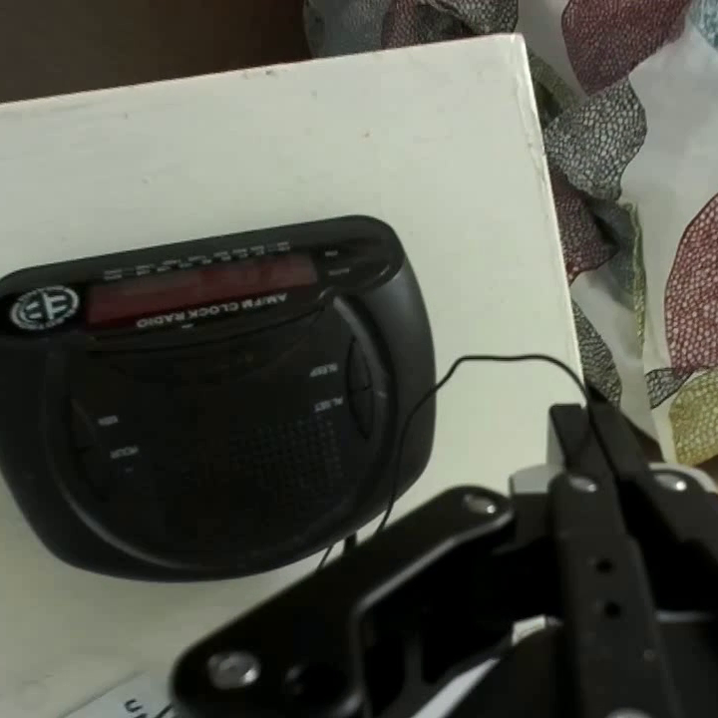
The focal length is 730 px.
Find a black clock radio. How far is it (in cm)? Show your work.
Position in the image: (206, 367)
Edges: (184, 243), (239, 574)
Size in the image = √((239 - 184)² + (574 - 243)²) = 336 px
Physical size ≈ 10.7 cm
Depth = focal length · physical size / size in the image = 730 · 10.7 / 336 = 23.2 cm
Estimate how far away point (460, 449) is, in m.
0.288
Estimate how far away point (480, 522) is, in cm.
11.5
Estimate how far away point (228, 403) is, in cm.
21.7
